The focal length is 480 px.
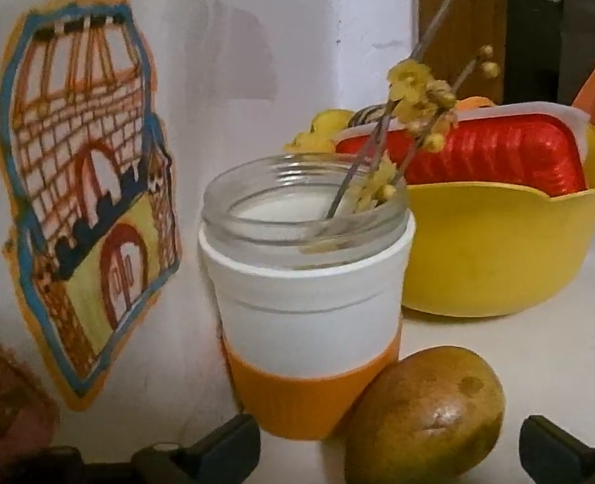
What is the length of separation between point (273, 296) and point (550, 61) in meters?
0.554

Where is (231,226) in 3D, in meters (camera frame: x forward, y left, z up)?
(0.171, 0.024, 0.006)

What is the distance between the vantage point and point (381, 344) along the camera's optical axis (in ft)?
0.603

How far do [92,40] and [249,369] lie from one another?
0.132m

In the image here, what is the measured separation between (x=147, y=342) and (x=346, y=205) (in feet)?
0.291

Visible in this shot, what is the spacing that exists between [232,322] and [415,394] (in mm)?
73

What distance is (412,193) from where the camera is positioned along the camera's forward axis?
205mm

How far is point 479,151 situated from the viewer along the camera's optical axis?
24.1 cm

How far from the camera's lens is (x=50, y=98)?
0.099m

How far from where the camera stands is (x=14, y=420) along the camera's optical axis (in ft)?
0.269

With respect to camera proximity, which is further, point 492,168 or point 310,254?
point 492,168

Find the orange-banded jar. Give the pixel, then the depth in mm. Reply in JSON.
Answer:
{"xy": [307, 297], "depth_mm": 163}

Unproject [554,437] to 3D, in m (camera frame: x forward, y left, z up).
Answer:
(0.106, -0.067, -0.051)

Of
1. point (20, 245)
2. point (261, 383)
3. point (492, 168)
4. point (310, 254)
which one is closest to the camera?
point (20, 245)

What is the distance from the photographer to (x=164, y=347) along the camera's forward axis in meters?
0.156

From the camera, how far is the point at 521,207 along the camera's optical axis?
0.626 feet

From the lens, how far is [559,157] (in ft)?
0.729

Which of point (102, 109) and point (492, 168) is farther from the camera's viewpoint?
point (492, 168)
